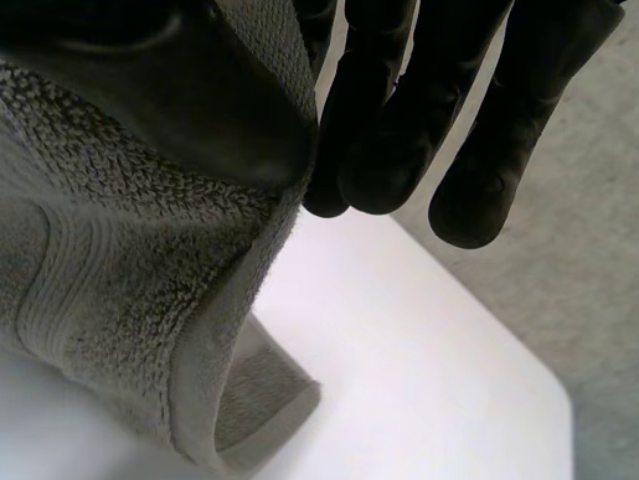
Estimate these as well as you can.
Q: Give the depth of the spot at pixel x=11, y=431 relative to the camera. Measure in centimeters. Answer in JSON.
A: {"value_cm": 24.2}
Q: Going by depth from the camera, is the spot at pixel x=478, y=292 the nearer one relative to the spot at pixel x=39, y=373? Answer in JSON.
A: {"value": false}
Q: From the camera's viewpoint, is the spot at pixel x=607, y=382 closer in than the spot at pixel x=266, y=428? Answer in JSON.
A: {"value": false}
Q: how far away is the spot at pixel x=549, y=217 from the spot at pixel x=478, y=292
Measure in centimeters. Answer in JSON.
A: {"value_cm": 15.2}
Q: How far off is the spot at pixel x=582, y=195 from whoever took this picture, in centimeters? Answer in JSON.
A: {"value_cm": 66.4}
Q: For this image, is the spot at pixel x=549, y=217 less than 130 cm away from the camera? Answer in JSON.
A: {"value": true}
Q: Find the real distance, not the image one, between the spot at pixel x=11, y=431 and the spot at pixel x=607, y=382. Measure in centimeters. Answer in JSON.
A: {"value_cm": 74.8}
